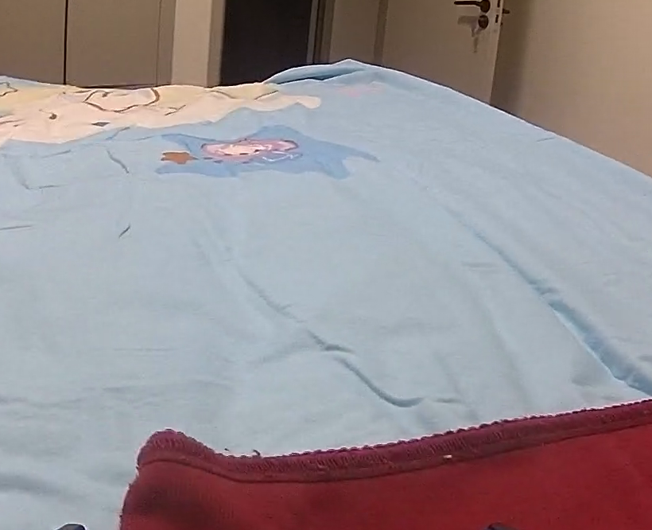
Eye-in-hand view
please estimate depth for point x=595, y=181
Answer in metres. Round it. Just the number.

0.71

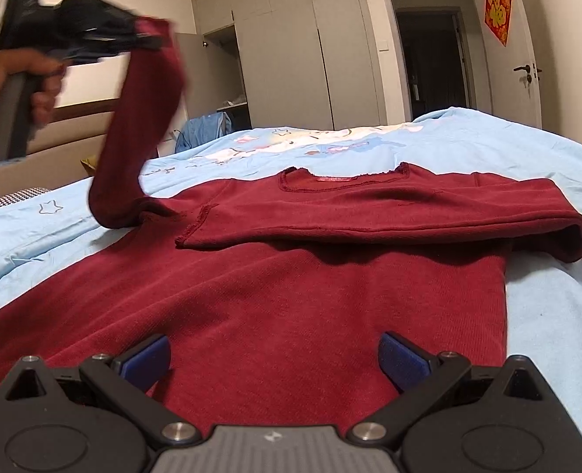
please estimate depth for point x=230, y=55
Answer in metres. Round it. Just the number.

3.40

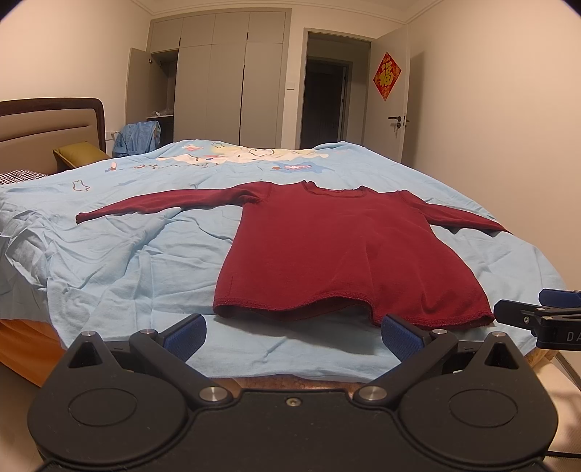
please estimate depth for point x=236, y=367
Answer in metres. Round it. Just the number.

0.22

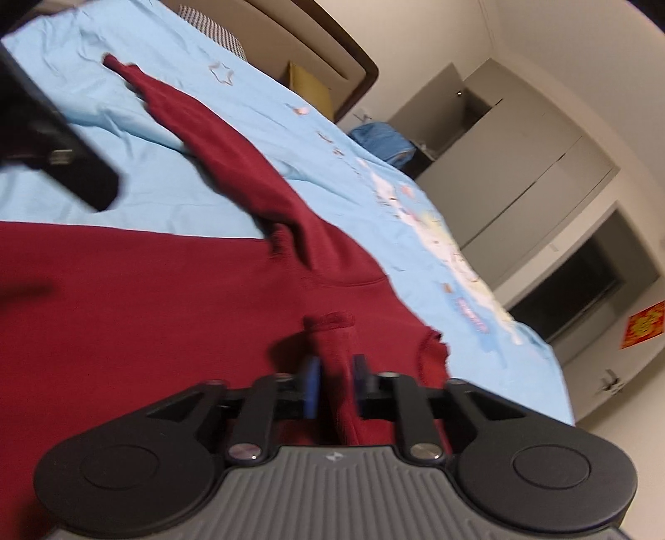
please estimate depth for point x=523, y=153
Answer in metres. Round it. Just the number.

2.28

